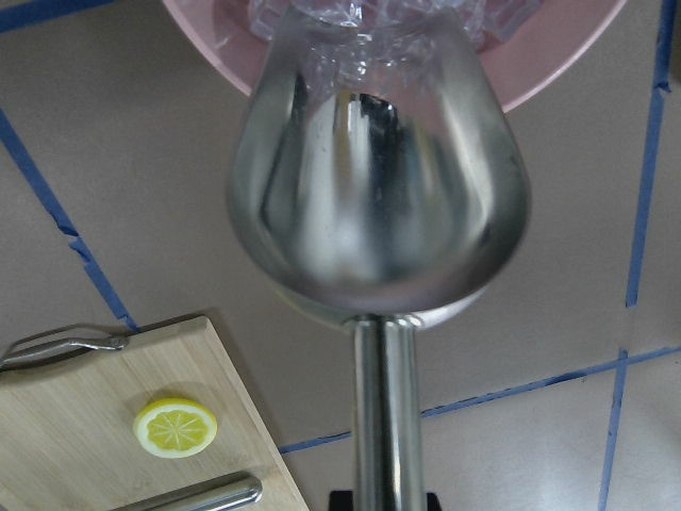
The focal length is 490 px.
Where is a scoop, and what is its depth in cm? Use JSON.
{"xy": [379, 199], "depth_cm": 13.2}
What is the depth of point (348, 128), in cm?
13.9
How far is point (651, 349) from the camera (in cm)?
46.3
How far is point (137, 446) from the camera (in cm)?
41.7
